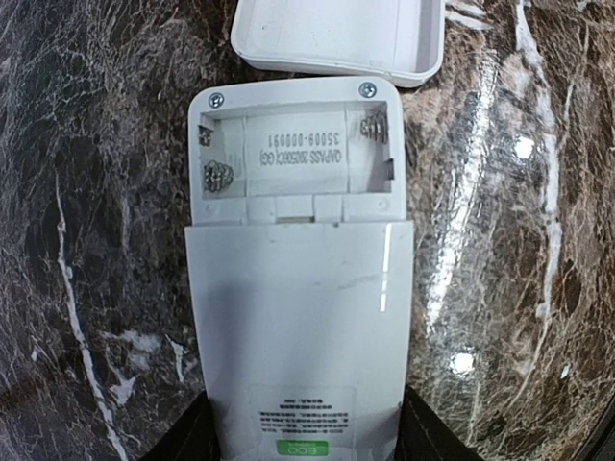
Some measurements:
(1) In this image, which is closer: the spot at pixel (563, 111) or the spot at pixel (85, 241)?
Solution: The spot at pixel (563, 111)
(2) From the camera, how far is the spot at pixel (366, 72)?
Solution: Approximately 8.1 cm
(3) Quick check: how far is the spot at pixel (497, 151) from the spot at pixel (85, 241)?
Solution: Approximately 13.7 cm
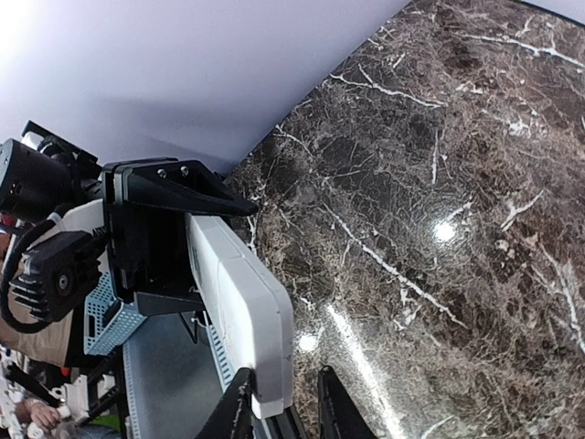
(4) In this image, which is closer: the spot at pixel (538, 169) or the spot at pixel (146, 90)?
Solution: The spot at pixel (538, 169)
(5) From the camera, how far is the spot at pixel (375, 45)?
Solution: Approximately 55.3 cm
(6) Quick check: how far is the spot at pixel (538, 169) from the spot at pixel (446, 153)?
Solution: Approximately 12.9 cm
